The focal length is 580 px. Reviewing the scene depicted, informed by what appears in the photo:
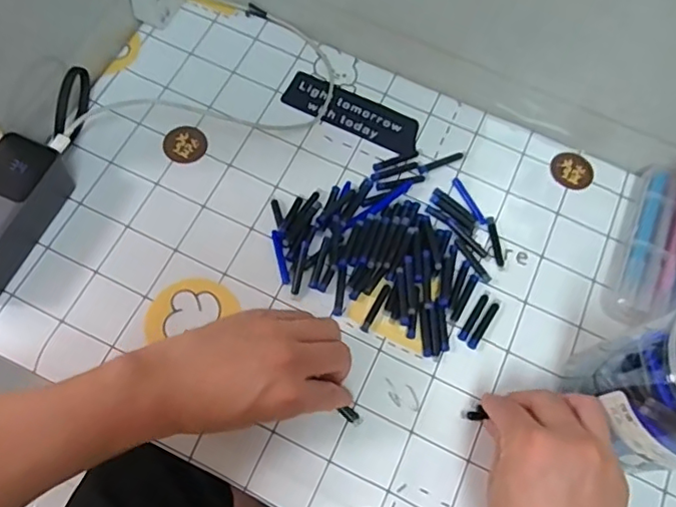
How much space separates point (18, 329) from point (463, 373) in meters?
0.365

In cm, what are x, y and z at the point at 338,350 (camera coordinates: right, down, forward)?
(-0.1, 6.7, 39.9)

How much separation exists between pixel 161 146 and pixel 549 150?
37.2cm

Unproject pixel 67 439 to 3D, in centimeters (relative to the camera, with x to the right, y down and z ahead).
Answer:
(-16.3, 11.1, 32.8)

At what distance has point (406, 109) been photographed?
58.9cm

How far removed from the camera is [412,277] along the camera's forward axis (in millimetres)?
499

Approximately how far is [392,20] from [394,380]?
343 mm

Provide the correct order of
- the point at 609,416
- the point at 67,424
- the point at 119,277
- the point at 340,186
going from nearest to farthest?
the point at 67,424 < the point at 609,416 < the point at 119,277 < the point at 340,186

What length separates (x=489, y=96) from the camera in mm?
593

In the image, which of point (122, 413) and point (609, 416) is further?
point (609, 416)

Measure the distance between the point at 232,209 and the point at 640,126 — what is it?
378mm

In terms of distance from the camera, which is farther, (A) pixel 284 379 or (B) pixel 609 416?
(B) pixel 609 416

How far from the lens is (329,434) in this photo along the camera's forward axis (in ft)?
1.453

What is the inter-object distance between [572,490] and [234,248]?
1.007 feet

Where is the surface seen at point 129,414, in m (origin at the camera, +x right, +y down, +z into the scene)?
(-0.130, 0.100, 0.344)

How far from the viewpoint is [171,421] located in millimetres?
353

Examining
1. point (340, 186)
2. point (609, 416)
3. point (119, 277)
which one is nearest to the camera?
point (609, 416)

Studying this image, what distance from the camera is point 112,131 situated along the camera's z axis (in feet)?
1.737

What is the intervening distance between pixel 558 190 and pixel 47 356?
1.574 feet

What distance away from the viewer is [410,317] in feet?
1.600

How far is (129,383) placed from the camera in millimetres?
347

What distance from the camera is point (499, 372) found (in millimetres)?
486
